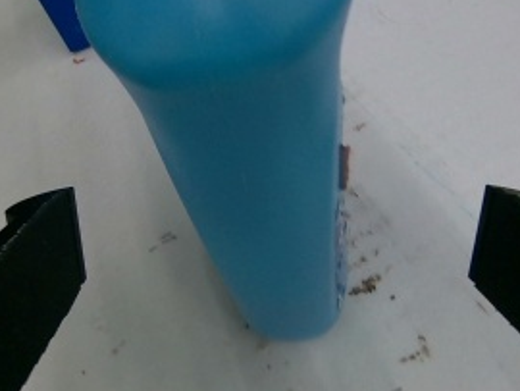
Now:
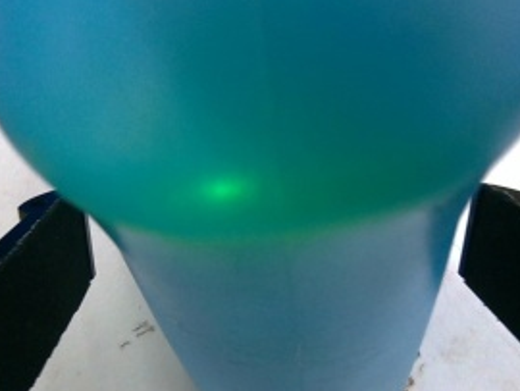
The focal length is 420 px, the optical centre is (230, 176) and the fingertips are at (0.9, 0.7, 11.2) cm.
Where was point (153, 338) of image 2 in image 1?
[175, 244]
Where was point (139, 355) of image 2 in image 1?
[164, 256]
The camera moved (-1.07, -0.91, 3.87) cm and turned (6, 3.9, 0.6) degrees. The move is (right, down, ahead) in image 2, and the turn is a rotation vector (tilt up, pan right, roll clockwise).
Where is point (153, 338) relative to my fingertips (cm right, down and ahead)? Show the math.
In image 1: (175, 244)
Lens distortion: small
With the camera's turn undone = (175, 244) rotated by (-6, -3.9, -0.6) degrees = (145, 292)
Disparity in y = 292 − 338 = -46 px
Pixels from centre = 292 − 176 = 116 px
Depth = (focal length × move down − pixels from centre × move ahead) ÷ disparity = (420 × (-0.91) − 116 × 3.87) ÷ (-46) = (-382.2 − 448.92) ÷ (-46) = -831.12 ÷ (-46) = 18.1 cm
Right of the camera = (x − centre x) × depth ÷ focal length = (153 − 230) × 18.1 ÷ 420 = -3.3 cm
Down from the camera = (y − centre y) × depth ÷ focal length = (338 − 176) × 18.1 ÷ 420 = 7.0 cm
From the fingertips = (right, down, depth) − fingertips = (-3.3, 7.0, 18.1) − (0.9, 0.7, 11.2) = (-4.2, 6.3, 6.9) cm
Is that point where the fingertips would close? no
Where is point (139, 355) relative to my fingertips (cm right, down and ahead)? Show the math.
In image 1: (164, 256)
Lens distortion: small
With the camera's turn undone = (164, 256) rotated by (-6, -3.9, -0.6) degrees = (133, 305)
Disparity in y = 305 − 355 = -50 px
Pixels from centre = 305 − 176 = 129 px
Depth = (focal length × move down − pixels from centre × move ahead) ÷ disparity = (420 × (-0.91) − 129 × 3.87) ÷ (-50) = (-382.2 − 499.23) ÷ (-50) = -881.43 ÷ (-50) = 17.6 cm
Right of the camera = (x − centre x) × depth ÷ focal length = (139 − 230) × 17.6 ÷ 420 = -3.8 cm
Down from the camera = (y − centre y) × depth ÷ focal length = (355 − 176) × 17.6 ÷ 420 = 7.5 cm
From the fingertips = (right, down, depth) − fingertips = (-3.8, 7.5, 17.6) − (0.9, 0.7, 11.2) = (-4.7, 6.8, 6.4) cm
Is that point where the fingertips would close? no
